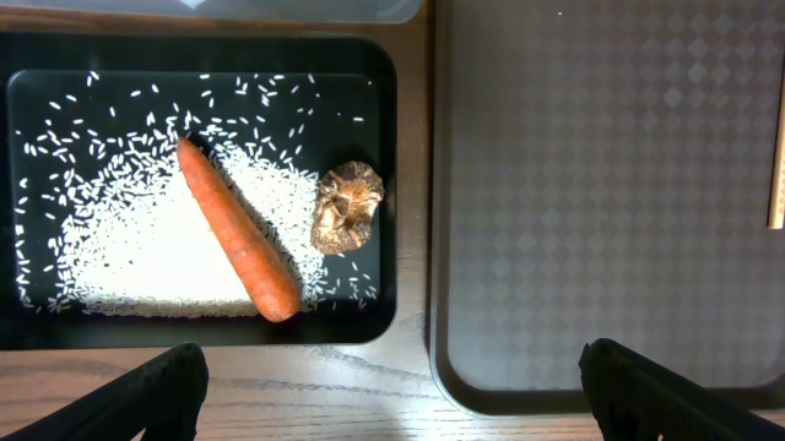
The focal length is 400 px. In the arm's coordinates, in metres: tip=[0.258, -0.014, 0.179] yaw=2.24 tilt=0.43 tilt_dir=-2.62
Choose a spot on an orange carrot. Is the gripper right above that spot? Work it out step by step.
Orange carrot: pixel (265, 277)
Spot straight below the gripper: (376, 261)
Error right in the image ≈ -0.070 m
Error up in the image ≈ -0.007 m
Image right, in the arm's axes = (cos(yaw), sin(yaw)) = (cos(2.24), sin(2.24)) = (-0.620, 0.784)
Image up, in the arm's axes = (-sin(yaw), cos(yaw)) = (-0.784, -0.620)
Move = error right · image right + error up · image up = -0.070 · (-0.620, 0.784) + (-0.007) · (-0.784, -0.620) = (0.049, -0.051) m
New position = tip + move = (0.258, -0.014) + (0.049, -0.051) = (0.307, -0.065) m
Length of the move = √(0.049² + (-0.051)²) = 0.071 m
Lined up (within 0.02 m)? 0.071 ≥ 0.02, so no
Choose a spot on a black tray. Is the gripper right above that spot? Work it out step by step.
Black tray: pixel (47, 59)
Spot straight below the gripper: (376, 261)
Error right in the image ≈ -0.213 m
Error up in the image ≈ 0.133 m
Image right, in the arm's axes = (cos(yaw), sin(yaw)) = (cos(2.24), sin(2.24)) = (-0.620, 0.784)
Image up, in the arm's axes = (-sin(yaw), cos(yaw)) = (-0.784, -0.620)
Move = error right · image right + error up · image up = -0.213 · (-0.620, 0.784) + 0.133 · (-0.784, -0.620) = (0.028, -0.249) m
New position = tip + move = (0.258, -0.014) + (0.028, -0.249) = (0.286, -0.263) m
Length of the move = √(0.028² + (-0.249)²) = 0.251 m
Lined up (within 0.02 m)? 0.251 ≥ 0.02, so no
